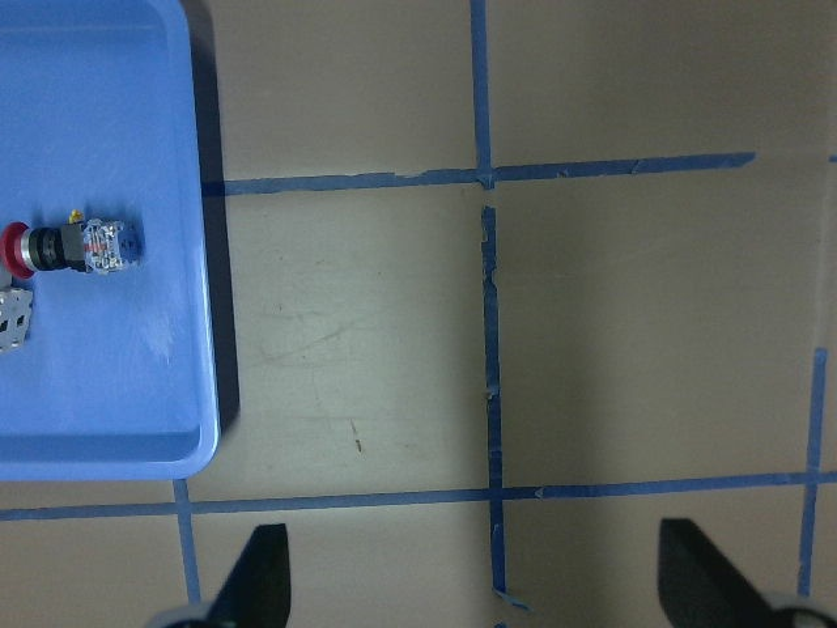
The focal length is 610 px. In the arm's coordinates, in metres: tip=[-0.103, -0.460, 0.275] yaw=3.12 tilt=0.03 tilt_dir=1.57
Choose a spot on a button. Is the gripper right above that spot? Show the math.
Button: pixel (72, 245)
Where the gripper would land: (441, 339)
Gap right in the picture ≈ -0.243 m
Gap up in the picture ≈ 0.073 m
Picture right, in the arm's axes = (cos(yaw), sin(yaw)) = (cos(3.12), sin(3.12)) = (-1.000, 0.022)
Picture up, in the arm's axes = (-sin(yaw), cos(yaw)) = (-0.022, -1.000)
Move = gap right × picture right + gap up × picture up = -0.243 × (-1.000, 0.022) + 0.073 × (-0.022, -1.000) = (0.241, -0.078) m
Target = tip + move = (-0.103, -0.460) + (0.241, -0.078) = (0.138, -0.538) m
Distance to move = √(0.241² + (-0.078)²) = 0.253 m
Lined up (within 0.02 m)? 0.253 ≥ 0.02, so no
